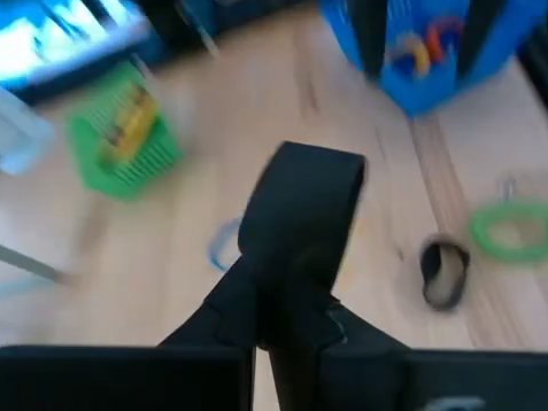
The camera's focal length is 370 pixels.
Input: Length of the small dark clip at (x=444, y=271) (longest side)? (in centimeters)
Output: That's around 5.3 cm.
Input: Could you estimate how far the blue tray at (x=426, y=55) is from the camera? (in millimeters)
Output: Depth: 330 mm.
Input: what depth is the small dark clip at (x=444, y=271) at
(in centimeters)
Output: That's 26.5 cm.
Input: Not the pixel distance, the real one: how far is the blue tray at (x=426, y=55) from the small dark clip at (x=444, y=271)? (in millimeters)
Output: Roughly 195 mm.
